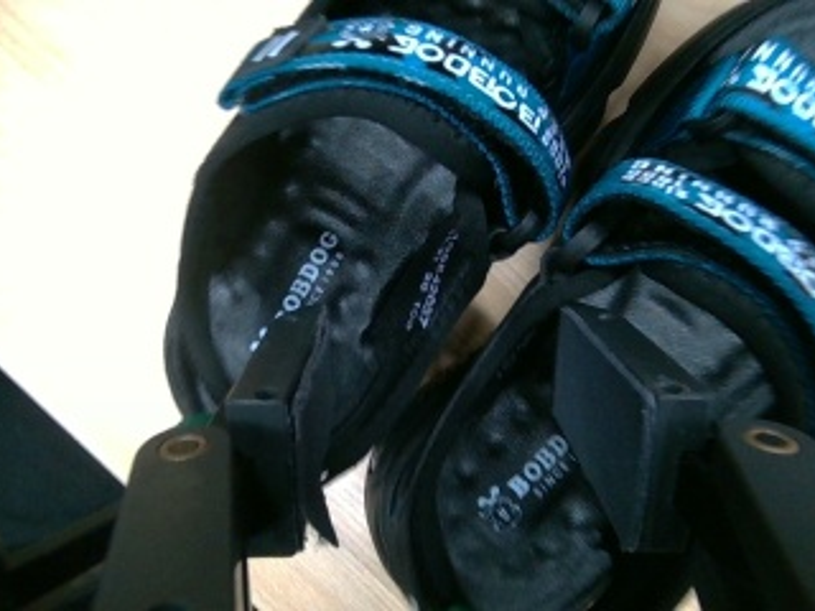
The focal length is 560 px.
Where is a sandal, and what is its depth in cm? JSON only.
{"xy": [383, 174], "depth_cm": 12.2}
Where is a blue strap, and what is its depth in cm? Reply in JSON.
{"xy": [648, 184], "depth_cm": 10.9}
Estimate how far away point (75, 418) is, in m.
0.19
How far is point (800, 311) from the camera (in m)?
0.10
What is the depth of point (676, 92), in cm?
13.1
